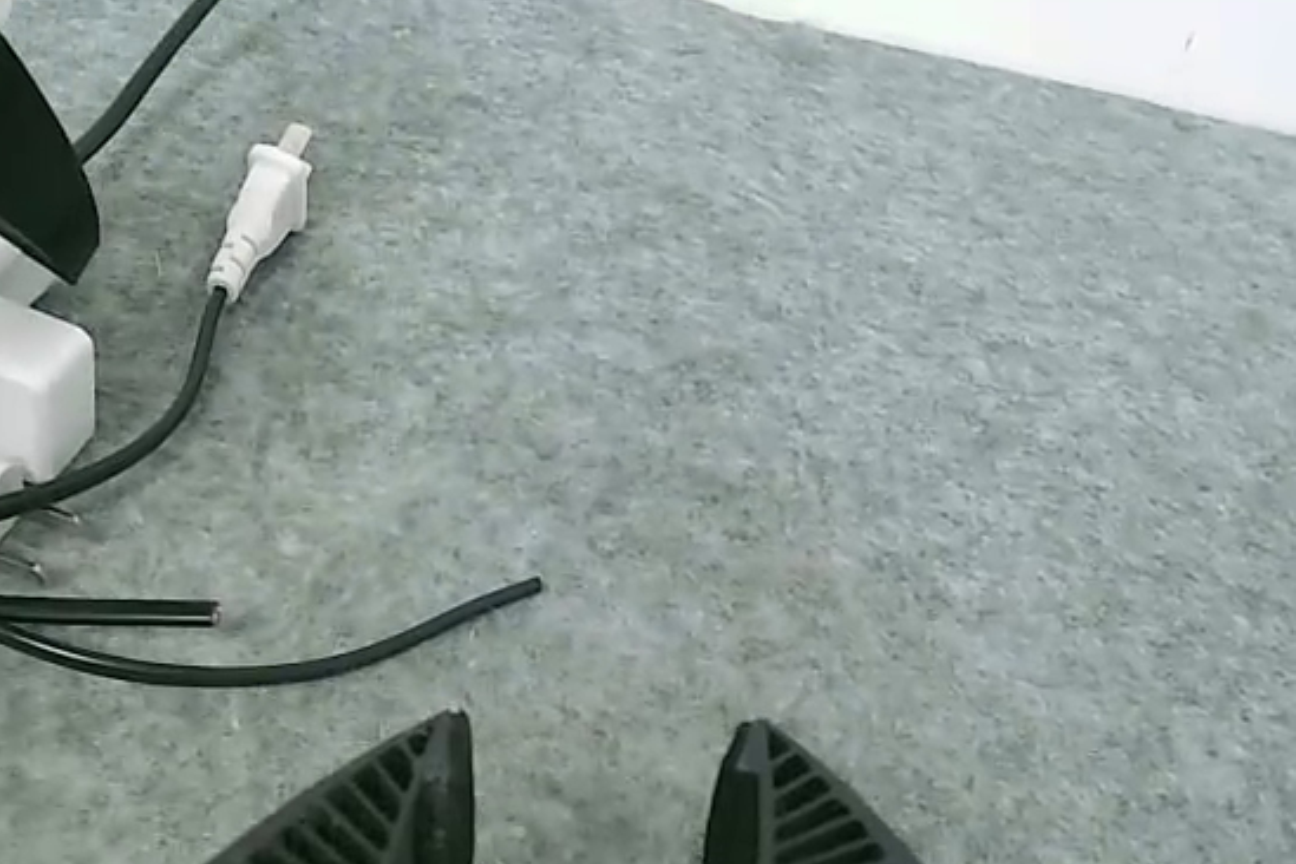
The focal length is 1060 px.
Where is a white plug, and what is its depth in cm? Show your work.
Pixel: (272, 199)
Edges: (234, 203), (303, 227)
Apparent span = sqrt((303 - 234)^2 + (227 - 203)^2) = 73 px
Physical span: about 1.9 cm
Distance from the camera = focal length * physical span / apparent span = 1060 * 1.9 / 73 = 27.6 cm
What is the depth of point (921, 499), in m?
0.254
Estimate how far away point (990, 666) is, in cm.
22.9
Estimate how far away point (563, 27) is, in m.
0.355
